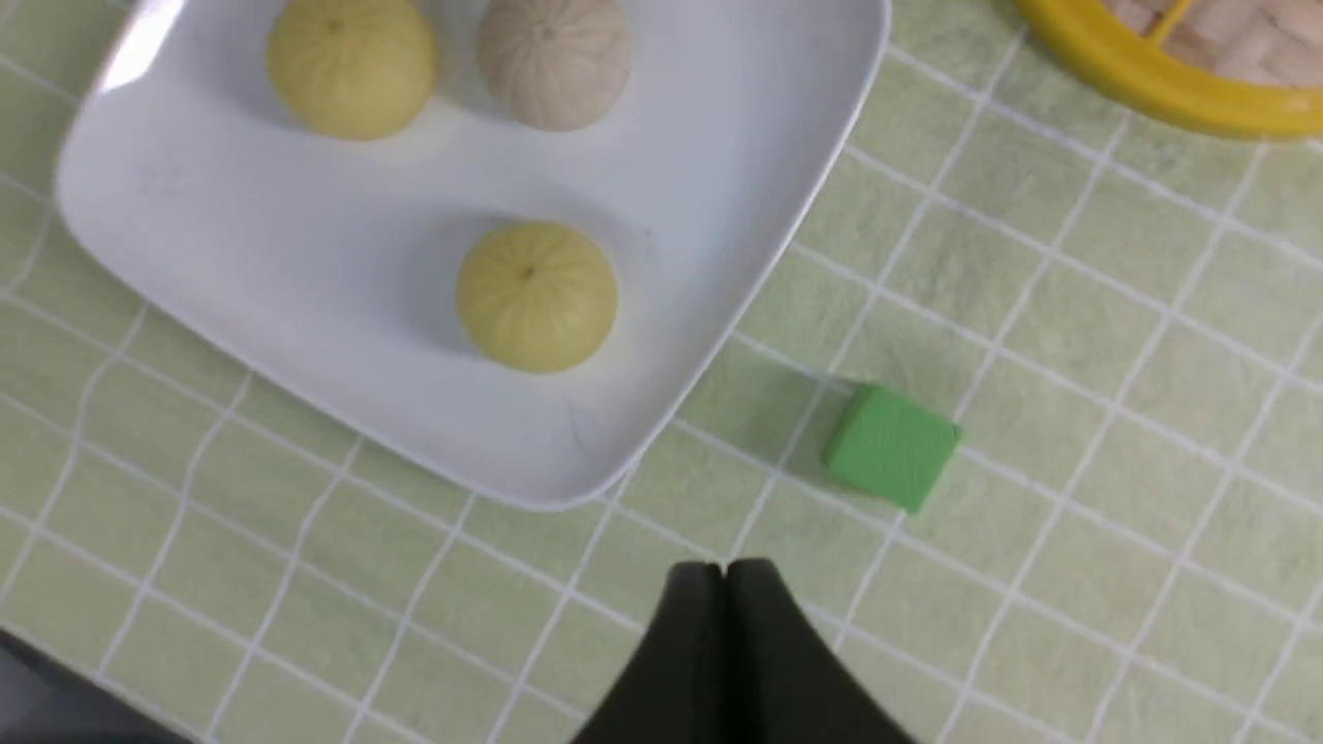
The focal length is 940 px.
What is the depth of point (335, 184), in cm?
35.3
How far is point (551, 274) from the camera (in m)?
0.315
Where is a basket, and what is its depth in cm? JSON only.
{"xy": [1210, 63], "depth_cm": 32.4}
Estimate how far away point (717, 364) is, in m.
0.352
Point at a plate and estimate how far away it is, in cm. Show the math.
Position in the image: (291, 236)
Endpoints: (92, 255), (779, 255)
Apparent size = 779 - 92 = 687 px
Real size ≈ 24.8 cm
Depth = focal length · real size / apparent size = 940 · 24.8 / 687 = 33.9 cm
